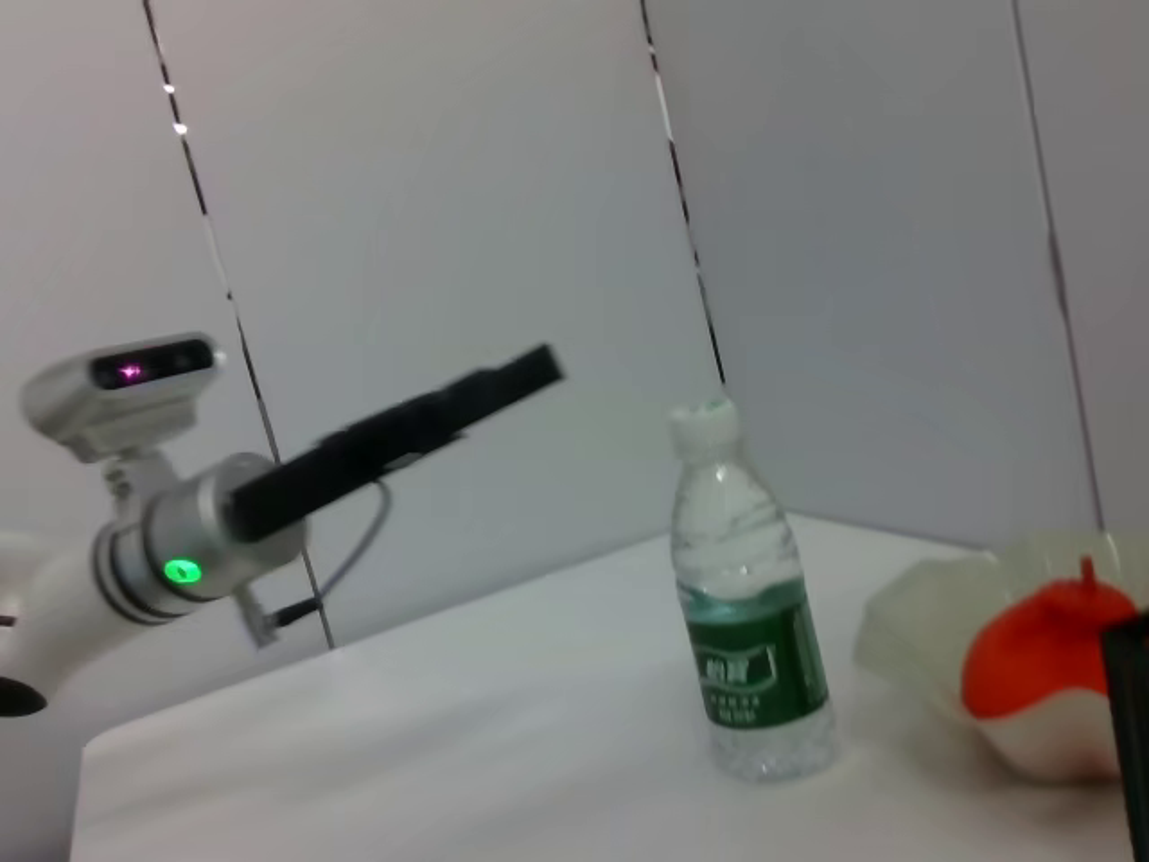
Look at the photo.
(1) Could you tell me the width of the bottle? No need to be exact.
Solution: Probably around 6 cm.
(2) Quick question, how long is the bottle? No need to be exact.
Solution: I'd guess 18 cm.
(3) What's the distance from my viewpoint to the fruit plate? No need to be exact.
Solution: Approximately 56 cm.
(4) What's the distance to the orange from the camera position? No need to be exact.
Solution: 46 cm, roughly.
(5) Estimate the distance between the camera and the bottle. No need to be exact.
Solution: Looks like 50 cm.
